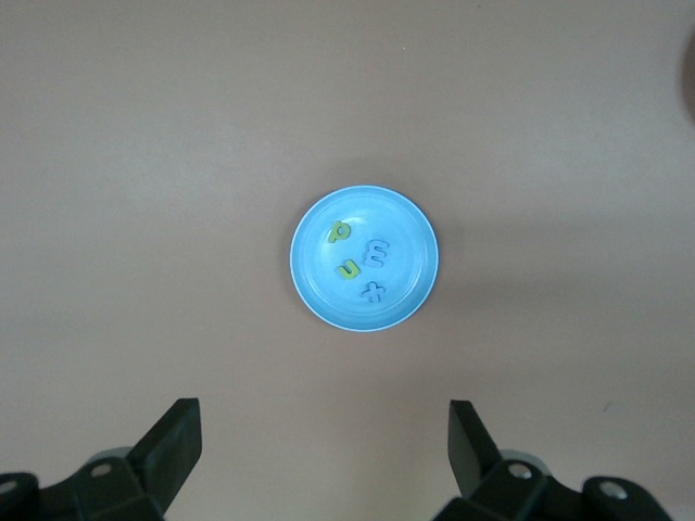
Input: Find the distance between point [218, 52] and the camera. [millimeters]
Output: 548 millimetres
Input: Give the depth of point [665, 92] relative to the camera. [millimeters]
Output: 567 millimetres
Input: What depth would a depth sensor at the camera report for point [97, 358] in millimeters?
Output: 610 millimetres
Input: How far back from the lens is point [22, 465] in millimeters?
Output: 634 millimetres
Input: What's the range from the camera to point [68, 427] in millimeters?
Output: 626 millimetres
